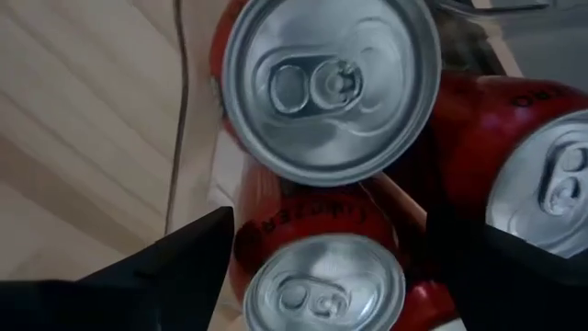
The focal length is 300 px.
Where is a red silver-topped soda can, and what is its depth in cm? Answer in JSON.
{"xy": [329, 77], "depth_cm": 7.5}
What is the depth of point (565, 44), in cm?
20.5
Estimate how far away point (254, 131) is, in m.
0.076
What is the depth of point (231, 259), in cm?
10.6
